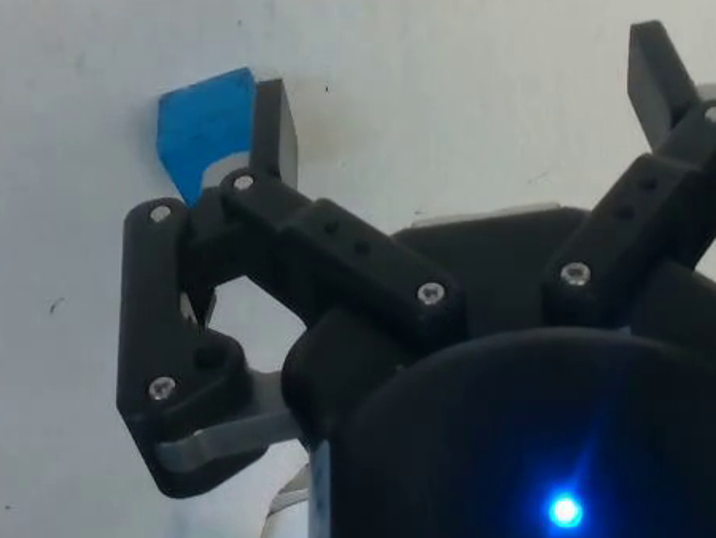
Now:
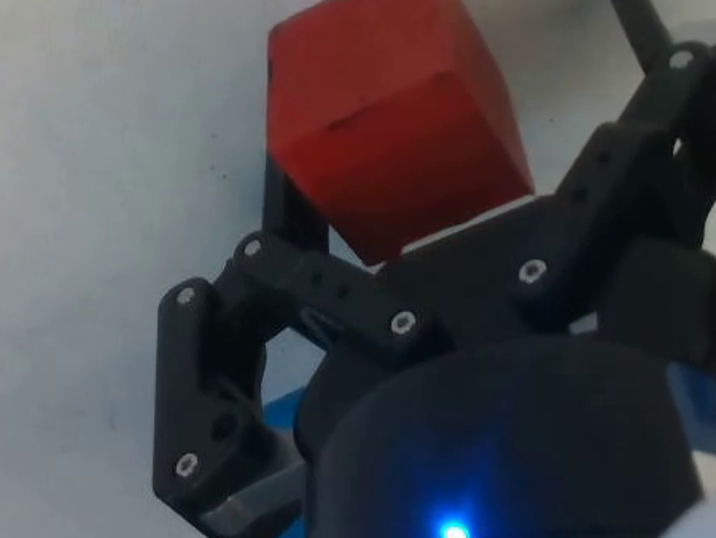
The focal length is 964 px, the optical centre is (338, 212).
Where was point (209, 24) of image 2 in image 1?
out of view
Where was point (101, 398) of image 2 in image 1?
[82, 33]
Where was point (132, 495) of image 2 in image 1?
[60, 155]
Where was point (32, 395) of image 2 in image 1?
[30, 13]
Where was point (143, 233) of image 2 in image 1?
out of view
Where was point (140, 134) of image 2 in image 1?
out of view
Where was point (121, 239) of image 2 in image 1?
out of view
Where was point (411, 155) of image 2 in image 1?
out of view
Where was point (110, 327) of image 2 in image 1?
out of view
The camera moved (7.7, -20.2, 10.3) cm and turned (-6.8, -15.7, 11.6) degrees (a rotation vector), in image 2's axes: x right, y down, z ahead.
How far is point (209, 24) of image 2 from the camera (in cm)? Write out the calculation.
Same point in image 1: out of view, so can't triangulate
Estimated depth ≈ 25.6 cm
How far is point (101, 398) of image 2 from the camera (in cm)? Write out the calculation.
Same point in image 1: (82, 33)
Lens distortion: small
With the camera's turn undone = (82, 33) rotated by (6.8, 15.7, -11.6) degrees = (306, -50)
Parallax in y = -50 − 398 = -448 px
Pixels from centre = -50 − 212 = -262 px
Depth = (focal length × move down − pixels from centre × move ahead) / parallax = (964 × (-20.2) − (-262) × 10.3) / (-448) = (-19472.8 − (-2698.6)) / (-448) = -16774.2 / (-448) = 37.4 cm
